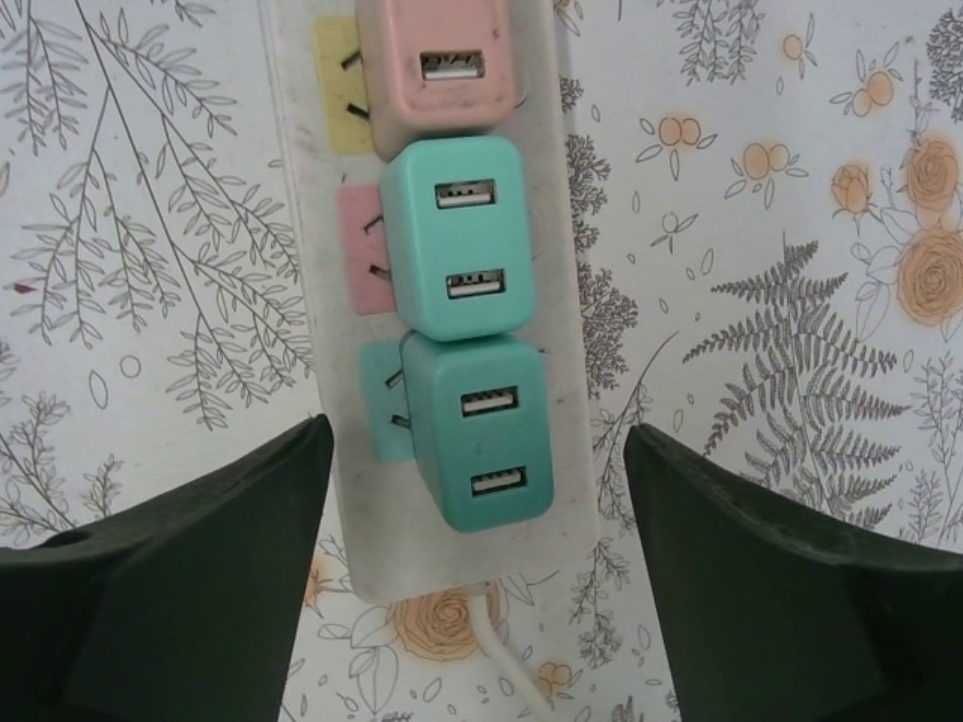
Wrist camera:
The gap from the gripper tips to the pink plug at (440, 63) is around 3.3 in.
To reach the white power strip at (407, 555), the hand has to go left.
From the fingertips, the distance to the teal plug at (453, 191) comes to 2.4 in.
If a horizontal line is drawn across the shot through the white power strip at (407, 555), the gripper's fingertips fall above it.
